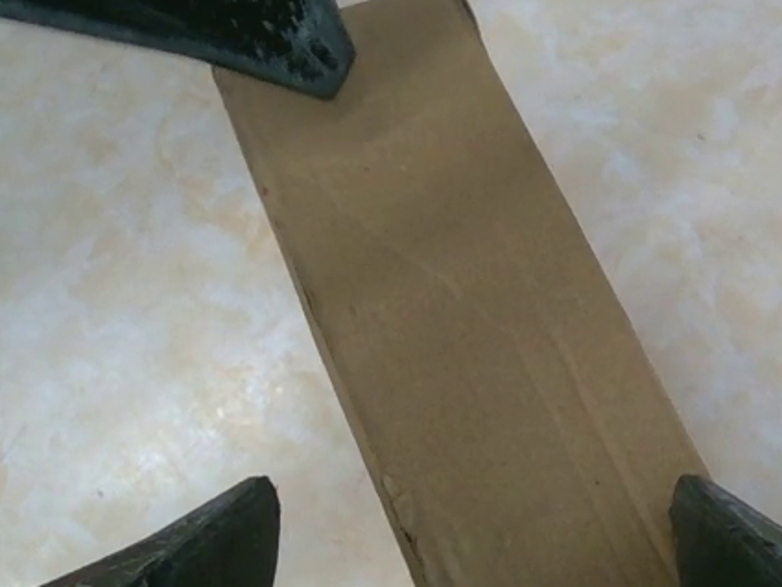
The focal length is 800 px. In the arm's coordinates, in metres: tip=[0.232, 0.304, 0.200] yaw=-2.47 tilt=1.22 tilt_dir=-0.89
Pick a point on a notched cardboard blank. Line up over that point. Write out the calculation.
Notched cardboard blank: at (521, 434)
Where the gripper would land: (475, 494)
Error right in the picture ≈ 0.009 m
Error up in the picture ≈ 0.011 m
Picture right, in the arm's axes = (cos(yaw), sin(yaw)) = (cos(-2.47), sin(-2.47)) = (-0.783, -0.622)
Picture up, in the arm's axes = (-sin(yaw), cos(yaw)) = (0.622, -0.783)
Move = error right * picture right + error up * picture up = 0.009 * (-0.783, -0.622) + 0.011 * (0.622, -0.783) = (0.000, -0.014) m
Target = tip + move = (0.232, 0.304) + (0.000, -0.014) = (0.232, 0.290) m
Distance to move = sqrt(0.000^2 + (-0.014)^2) = 0.014 m
Lined up before moving (within 0.02 m)? 0.014 < 0.02, so yes
